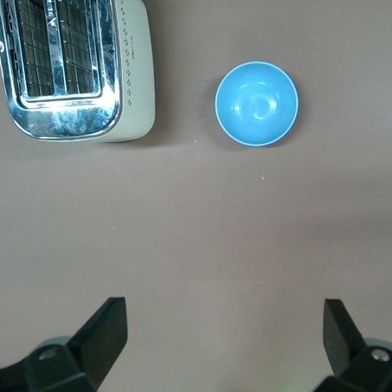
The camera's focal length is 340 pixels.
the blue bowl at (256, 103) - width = 14 centimetres
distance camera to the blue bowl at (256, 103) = 58 centimetres
